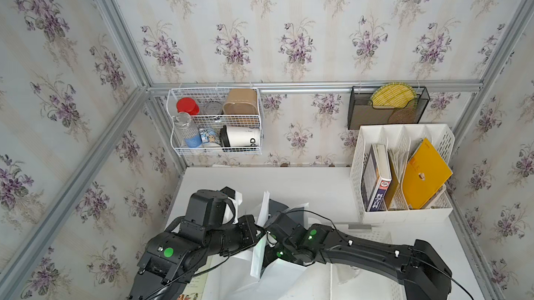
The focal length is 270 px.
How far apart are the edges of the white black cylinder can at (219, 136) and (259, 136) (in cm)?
13.7
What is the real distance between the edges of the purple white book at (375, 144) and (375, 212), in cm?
24.2
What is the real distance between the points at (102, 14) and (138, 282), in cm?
79.1
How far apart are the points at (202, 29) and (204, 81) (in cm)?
17.8
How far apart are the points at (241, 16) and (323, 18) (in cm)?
24.9
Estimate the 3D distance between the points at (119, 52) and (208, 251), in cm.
76.2
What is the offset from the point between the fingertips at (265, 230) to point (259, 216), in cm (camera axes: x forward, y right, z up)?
0.5, -1.5, 3.3
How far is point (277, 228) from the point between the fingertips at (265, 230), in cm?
4.8
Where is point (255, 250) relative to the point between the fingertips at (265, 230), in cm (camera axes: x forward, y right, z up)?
-5.4, -1.5, -3.7
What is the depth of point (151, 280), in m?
0.409
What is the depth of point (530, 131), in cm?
82.0
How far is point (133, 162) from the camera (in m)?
0.918
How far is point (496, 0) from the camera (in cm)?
78.8
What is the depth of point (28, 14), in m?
0.566
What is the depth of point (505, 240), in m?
0.917
